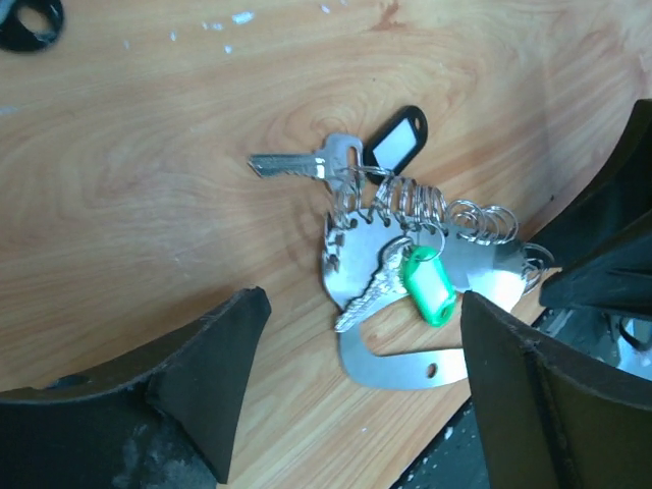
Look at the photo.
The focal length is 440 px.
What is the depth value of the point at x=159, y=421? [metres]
approximately 0.079 metres
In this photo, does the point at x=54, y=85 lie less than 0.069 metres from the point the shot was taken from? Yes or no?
no
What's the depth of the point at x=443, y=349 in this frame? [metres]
approximately 0.230 metres
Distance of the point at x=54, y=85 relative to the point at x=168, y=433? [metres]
approximately 0.097 metres
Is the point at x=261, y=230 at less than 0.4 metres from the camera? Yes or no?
yes
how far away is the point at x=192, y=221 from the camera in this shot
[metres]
approximately 0.147 metres
